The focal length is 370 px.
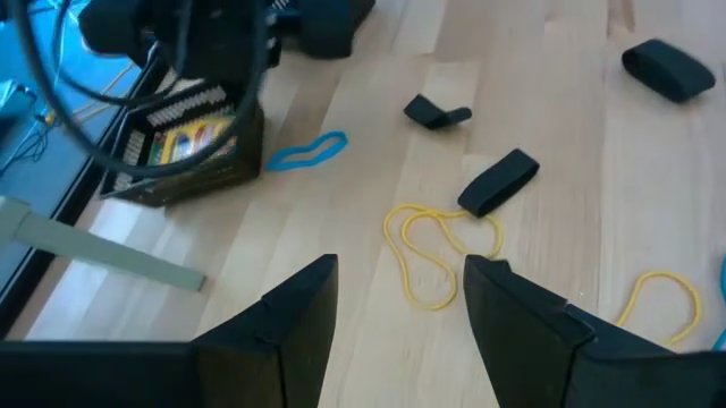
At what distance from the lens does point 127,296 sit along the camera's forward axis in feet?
1.128

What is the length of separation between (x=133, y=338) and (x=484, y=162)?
333 millimetres

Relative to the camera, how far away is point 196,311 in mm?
309

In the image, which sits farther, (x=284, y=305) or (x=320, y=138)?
(x=320, y=138)

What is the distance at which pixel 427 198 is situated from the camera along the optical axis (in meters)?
0.282

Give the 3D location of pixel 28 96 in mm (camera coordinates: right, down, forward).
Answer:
(-2514, -824, 2708)

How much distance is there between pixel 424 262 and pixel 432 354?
0.200ft

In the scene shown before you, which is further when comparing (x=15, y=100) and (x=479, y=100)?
(x=15, y=100)

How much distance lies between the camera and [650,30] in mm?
280

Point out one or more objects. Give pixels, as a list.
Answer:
- yellow rubber band (438, 261)

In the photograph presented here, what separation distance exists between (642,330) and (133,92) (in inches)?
23.18

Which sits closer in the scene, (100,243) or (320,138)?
(100,243)

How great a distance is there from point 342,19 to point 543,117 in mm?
169

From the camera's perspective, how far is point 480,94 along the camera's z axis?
1.012ft

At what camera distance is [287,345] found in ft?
0.199

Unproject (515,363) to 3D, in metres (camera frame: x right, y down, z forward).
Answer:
(0.031, 0.033, 0.077)

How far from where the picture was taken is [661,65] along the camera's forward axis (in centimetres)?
24.4

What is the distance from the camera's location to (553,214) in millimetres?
244
